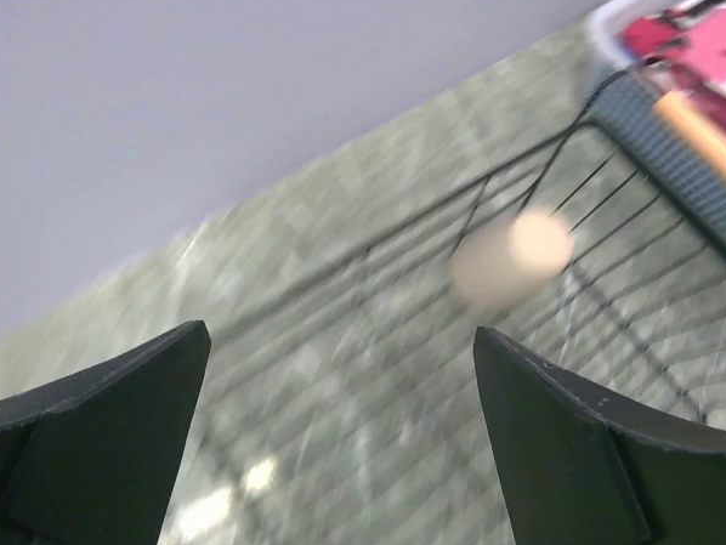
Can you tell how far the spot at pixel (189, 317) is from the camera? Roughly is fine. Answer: Around 455 millimetres.
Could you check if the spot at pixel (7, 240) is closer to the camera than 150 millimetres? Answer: nope
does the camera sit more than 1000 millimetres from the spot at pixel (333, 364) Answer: nope
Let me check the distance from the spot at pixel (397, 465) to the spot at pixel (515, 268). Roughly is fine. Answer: Around 204 millimetres, point to point.
